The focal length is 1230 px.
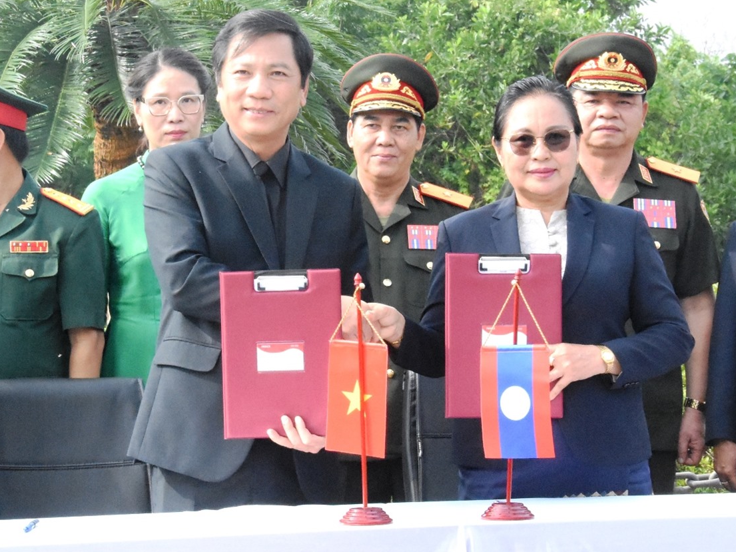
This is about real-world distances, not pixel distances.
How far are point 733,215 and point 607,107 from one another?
46.6 feet

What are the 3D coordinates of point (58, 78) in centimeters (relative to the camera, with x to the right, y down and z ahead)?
(-260, -166, 1014)

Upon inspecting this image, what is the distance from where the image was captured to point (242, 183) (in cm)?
270

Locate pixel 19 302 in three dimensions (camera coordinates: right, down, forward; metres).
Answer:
(-0.98, 0.08, 3.41)

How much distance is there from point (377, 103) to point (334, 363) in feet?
5.60

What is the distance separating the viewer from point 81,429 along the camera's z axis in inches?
127

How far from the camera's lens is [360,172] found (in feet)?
12.7

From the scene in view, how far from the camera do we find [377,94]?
3.77m

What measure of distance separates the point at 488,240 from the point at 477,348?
0.47m

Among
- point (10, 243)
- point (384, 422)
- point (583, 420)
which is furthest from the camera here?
point (10, 243)

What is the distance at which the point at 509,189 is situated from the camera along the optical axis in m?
3.16

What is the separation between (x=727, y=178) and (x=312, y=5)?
7.63 metres

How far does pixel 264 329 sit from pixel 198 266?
333 mm

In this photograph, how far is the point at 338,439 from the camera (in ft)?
7.15

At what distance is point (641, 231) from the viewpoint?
9.31 ft

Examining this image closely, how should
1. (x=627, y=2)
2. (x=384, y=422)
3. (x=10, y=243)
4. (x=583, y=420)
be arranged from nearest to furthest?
1. (x=384, y=422)
2. (x=583, y=420)
3. (x=10, y=243)
4. (x=627, y=2)

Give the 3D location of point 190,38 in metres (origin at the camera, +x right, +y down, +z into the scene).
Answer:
(-1.40, -1.87, 9.56)

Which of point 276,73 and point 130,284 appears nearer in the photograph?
point 276,73

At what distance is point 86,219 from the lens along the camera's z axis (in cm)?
350

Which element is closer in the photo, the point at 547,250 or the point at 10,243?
the point at 547,250

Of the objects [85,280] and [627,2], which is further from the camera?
[627,2]

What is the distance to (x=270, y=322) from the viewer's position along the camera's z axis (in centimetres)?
228

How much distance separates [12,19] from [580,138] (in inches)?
306
